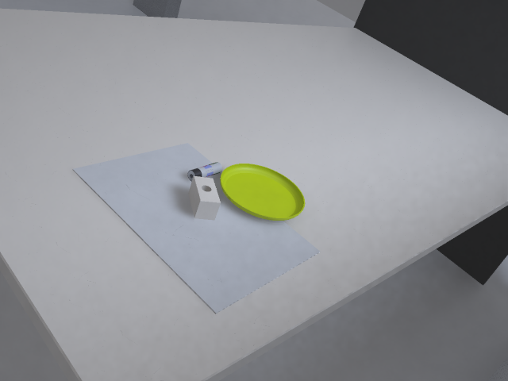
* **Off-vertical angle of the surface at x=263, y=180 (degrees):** 90
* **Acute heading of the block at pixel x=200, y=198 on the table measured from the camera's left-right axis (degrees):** 75
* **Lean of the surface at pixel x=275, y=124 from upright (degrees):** 90
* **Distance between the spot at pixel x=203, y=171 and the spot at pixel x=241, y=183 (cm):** 7.9
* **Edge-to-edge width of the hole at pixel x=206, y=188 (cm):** 1.7
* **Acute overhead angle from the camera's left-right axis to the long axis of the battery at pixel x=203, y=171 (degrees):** 49
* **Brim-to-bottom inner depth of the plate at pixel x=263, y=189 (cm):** 1.3
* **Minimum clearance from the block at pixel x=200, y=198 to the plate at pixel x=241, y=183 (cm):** 2.5
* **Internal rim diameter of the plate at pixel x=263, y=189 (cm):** 15.9
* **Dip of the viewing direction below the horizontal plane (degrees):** 32
